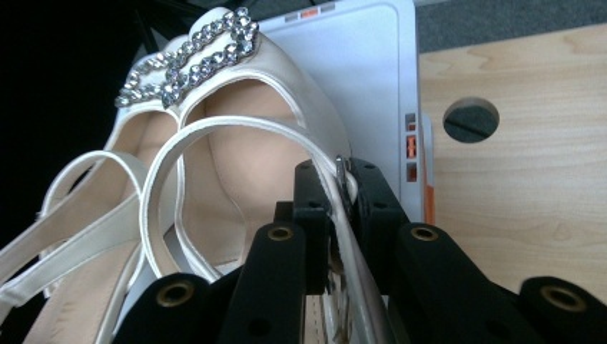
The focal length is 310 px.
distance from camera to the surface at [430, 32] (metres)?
1.020
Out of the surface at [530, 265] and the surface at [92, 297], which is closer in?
surface at [92, 297]
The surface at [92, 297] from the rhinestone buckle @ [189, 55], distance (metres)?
0.137
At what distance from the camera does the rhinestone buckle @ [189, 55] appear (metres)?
0.184
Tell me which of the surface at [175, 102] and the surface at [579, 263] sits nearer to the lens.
surface at [175, 102]
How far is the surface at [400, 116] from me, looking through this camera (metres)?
0.154
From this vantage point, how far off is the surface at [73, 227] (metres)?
0.170
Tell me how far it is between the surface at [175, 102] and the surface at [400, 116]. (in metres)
0.123
